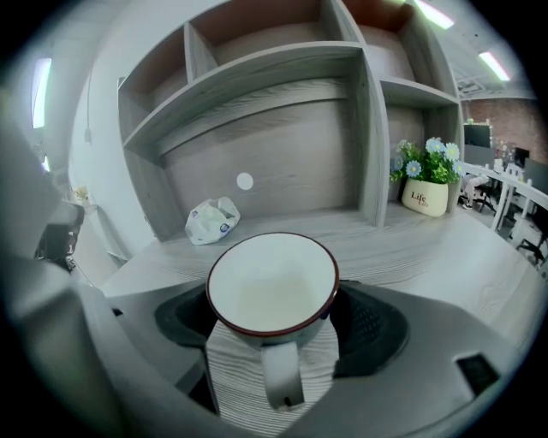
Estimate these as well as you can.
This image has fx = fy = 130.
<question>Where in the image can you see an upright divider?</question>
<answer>(370, 145)</answer>
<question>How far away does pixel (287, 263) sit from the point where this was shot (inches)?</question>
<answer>3.0 inches</answer>
